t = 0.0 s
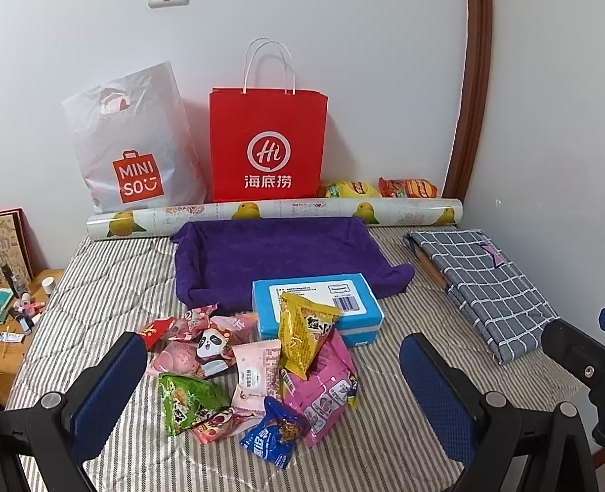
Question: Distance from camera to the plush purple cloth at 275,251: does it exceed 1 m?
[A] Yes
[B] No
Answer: B

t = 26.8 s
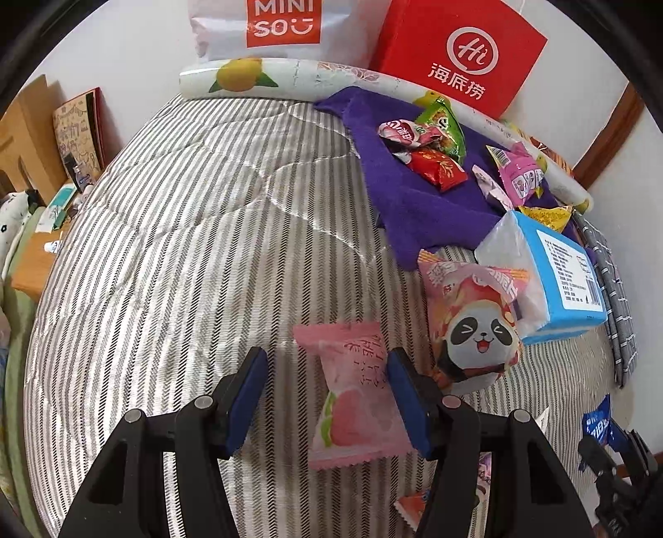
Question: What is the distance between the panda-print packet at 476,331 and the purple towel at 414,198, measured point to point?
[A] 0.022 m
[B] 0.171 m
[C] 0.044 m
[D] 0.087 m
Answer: D

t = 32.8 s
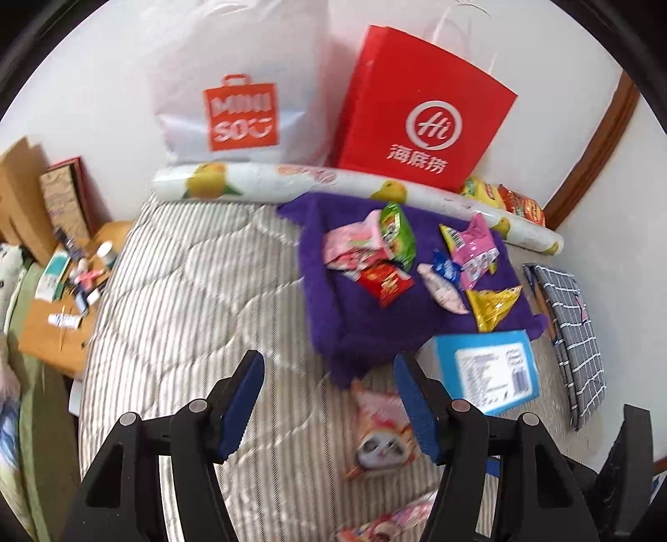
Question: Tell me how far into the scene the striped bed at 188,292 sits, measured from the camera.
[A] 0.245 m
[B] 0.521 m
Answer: A

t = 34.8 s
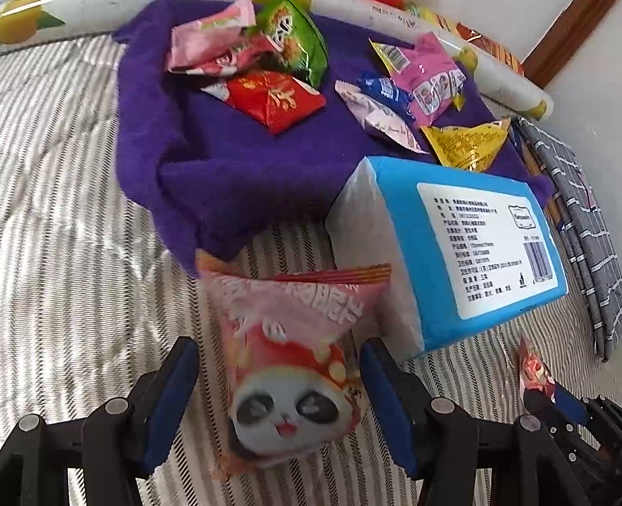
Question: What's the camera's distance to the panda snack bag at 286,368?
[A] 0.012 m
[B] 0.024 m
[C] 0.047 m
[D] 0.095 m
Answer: D

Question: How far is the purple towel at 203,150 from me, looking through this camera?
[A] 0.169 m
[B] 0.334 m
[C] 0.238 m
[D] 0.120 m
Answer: A

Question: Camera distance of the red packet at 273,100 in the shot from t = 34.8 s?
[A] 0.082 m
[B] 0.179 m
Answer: B

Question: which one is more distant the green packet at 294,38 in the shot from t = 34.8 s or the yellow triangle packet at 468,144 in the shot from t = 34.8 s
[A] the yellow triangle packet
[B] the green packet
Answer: A

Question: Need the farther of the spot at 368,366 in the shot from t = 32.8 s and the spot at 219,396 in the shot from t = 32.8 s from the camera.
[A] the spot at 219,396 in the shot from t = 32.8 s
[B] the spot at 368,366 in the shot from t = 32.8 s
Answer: B

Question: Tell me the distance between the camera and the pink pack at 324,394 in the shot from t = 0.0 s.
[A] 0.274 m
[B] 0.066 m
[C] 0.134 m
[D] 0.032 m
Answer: A

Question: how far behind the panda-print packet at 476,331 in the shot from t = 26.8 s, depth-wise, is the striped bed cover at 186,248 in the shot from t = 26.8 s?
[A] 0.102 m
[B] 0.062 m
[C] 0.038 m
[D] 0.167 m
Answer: C

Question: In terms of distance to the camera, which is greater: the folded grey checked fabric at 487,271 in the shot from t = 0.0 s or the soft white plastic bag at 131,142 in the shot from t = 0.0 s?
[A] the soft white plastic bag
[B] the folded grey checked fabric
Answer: B

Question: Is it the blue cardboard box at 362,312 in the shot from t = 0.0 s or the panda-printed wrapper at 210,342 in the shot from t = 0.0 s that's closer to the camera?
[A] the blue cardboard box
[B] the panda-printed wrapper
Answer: B

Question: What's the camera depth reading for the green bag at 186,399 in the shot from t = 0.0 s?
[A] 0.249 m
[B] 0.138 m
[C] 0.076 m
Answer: A

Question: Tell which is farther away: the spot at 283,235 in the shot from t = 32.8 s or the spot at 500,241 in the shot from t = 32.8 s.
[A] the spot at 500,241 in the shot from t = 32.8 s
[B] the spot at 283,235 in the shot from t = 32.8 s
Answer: A

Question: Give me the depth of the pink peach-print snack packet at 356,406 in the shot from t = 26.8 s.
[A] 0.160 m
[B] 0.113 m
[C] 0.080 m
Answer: B

